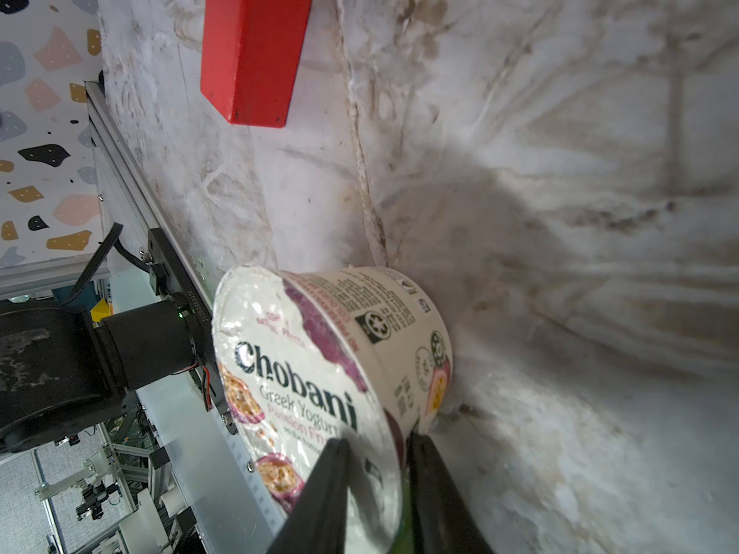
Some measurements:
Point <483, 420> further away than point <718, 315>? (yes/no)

Yes

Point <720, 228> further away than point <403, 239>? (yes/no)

No

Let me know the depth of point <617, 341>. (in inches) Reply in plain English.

Along the camera's viewing axis, point <617, 341> is 3.4 in out.

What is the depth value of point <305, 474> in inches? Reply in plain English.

In this image, the depth of point <305, 474> is roughly 4.1 in.

